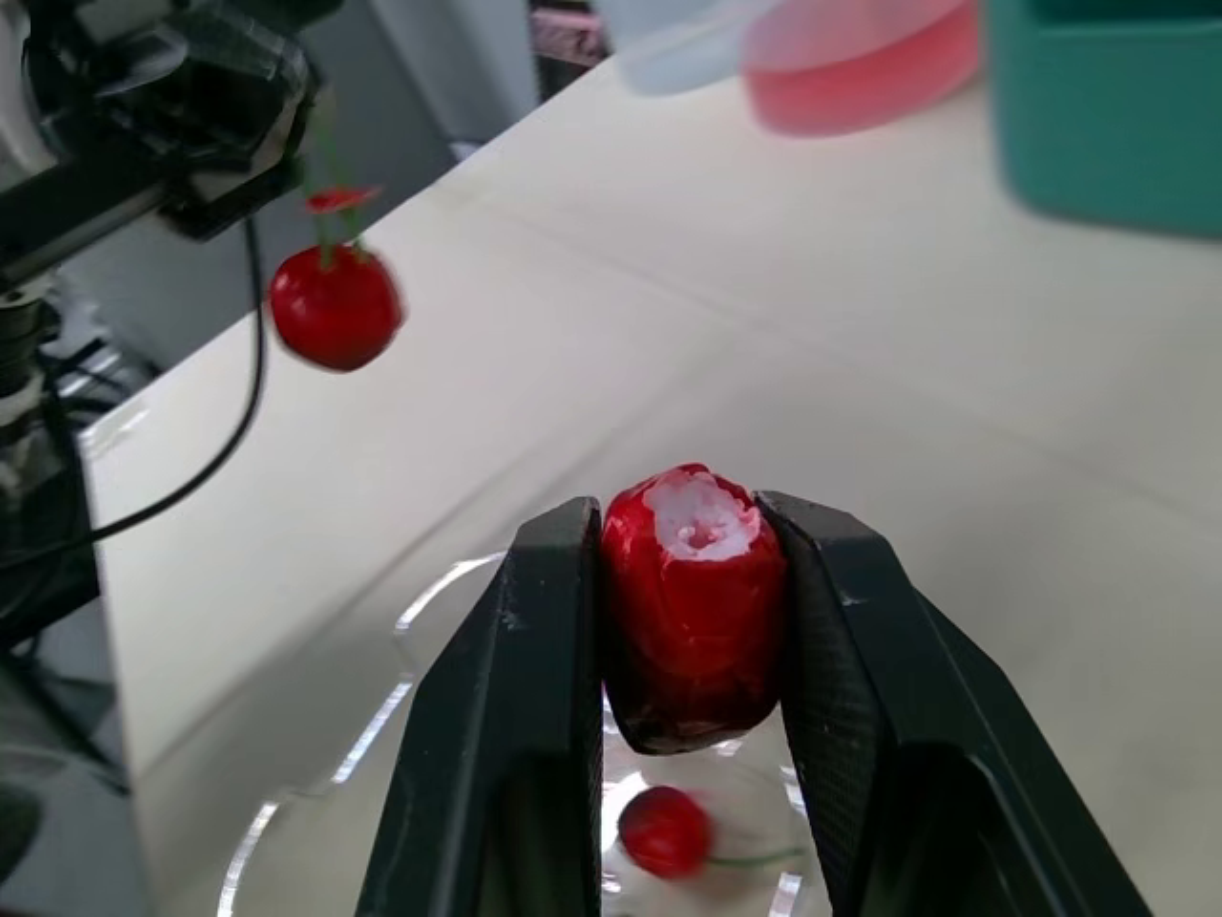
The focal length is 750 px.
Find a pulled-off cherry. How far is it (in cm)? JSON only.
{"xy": [692, 598], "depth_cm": 7.4}
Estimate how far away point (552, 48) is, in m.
1.07
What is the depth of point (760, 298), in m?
0.42
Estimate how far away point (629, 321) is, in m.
0.46
